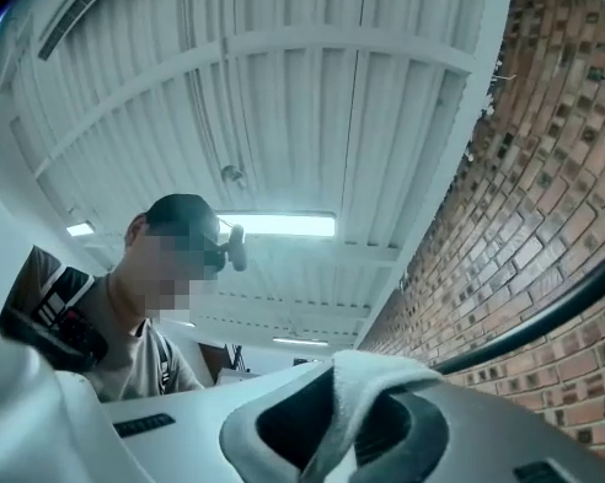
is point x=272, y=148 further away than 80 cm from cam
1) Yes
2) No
1
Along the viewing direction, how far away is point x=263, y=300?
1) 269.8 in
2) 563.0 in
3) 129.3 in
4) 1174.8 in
3
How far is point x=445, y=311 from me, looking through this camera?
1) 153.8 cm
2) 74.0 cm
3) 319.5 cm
2
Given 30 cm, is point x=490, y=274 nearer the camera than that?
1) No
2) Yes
1
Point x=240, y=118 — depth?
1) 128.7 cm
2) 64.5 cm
1
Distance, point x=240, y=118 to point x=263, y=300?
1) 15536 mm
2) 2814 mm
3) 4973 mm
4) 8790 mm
2
